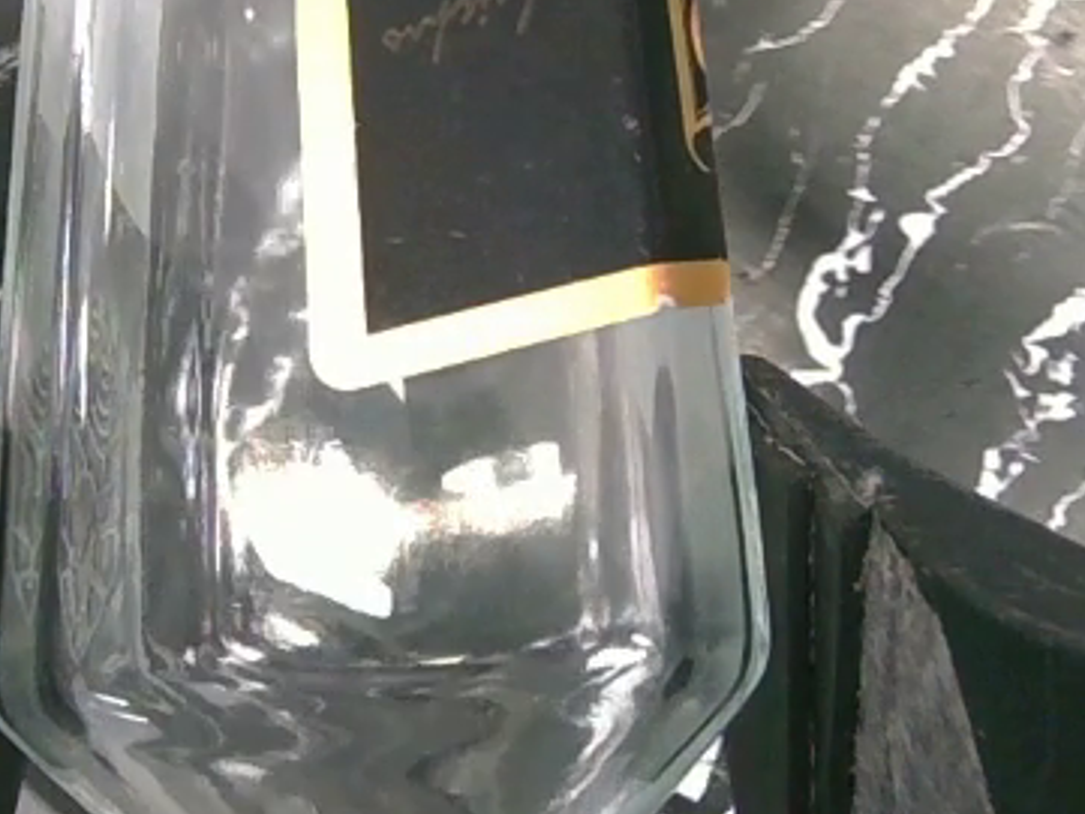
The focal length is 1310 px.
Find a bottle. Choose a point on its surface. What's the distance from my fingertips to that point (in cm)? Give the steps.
Where the fingertips would meet: pixel (399, 378), depth ≈ 14.9 cm
Bottle: pixel (374, 647), depth ≈ 10.2 cm
Ahead = object depth − fingertip depth = 10.2 − 14.9 = -4.7 cm
Right of the fingertips ≈ 0.0 cm
Down from the fingertips ≈ 1.6 cm
Total distance = √(ahead² + right² + down²) = √((-4.7)² + 0.0² + 1.6²) = 5.0 cm
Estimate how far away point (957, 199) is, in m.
0.31
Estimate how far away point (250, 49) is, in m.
0.12
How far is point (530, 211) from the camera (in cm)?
10.9
